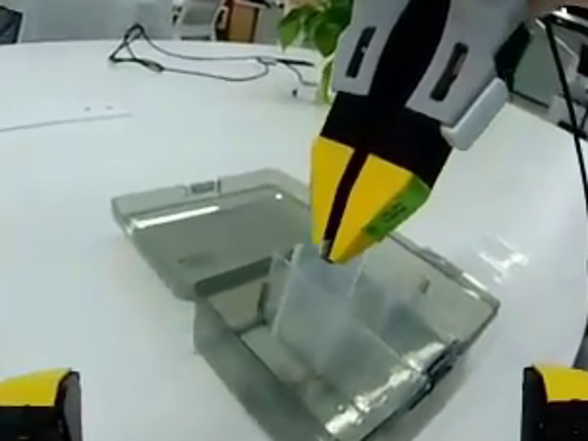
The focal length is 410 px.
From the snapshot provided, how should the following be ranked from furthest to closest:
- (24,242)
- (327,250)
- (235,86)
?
(235,86) → (24,242) → (327,250)

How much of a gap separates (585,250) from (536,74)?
532.4cm

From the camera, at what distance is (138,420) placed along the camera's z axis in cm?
17.6

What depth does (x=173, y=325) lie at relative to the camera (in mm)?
238

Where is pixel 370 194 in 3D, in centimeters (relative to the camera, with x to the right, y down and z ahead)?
(2.9, -1.0, 15.3)

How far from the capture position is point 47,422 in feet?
0.236

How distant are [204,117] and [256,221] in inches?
12.35

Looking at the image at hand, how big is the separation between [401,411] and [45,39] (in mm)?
1172

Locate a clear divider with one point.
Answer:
(316, 289)

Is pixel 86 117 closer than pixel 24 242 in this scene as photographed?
No

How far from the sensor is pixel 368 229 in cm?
15.6

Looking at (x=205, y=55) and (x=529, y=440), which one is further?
(x=205, y=55)

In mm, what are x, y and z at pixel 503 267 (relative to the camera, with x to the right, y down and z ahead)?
(216, 51, 381)

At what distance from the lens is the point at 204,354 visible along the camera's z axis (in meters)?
0.223

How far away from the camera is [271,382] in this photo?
0.167 metres

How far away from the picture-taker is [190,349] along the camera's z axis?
22.6 cm

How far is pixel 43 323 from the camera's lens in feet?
0.677

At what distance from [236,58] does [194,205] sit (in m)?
0.796
